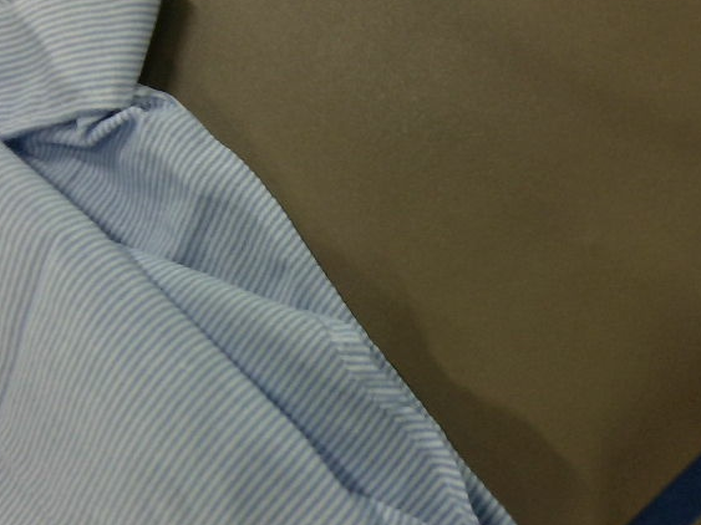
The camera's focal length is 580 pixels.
distance camera to the spot at (360, 361): 16 cm.
measured depth of the spot at (431, 291): 17 cm.
camera range to the spot at (660, 35): 15 cm.
estimated depth of the spot at (361, 187): 17 cm.
measured depth of the spot at (135, 459): 15 cm.
d(the spot at (431, 291), the spot at (360, 361)): 3 cm.
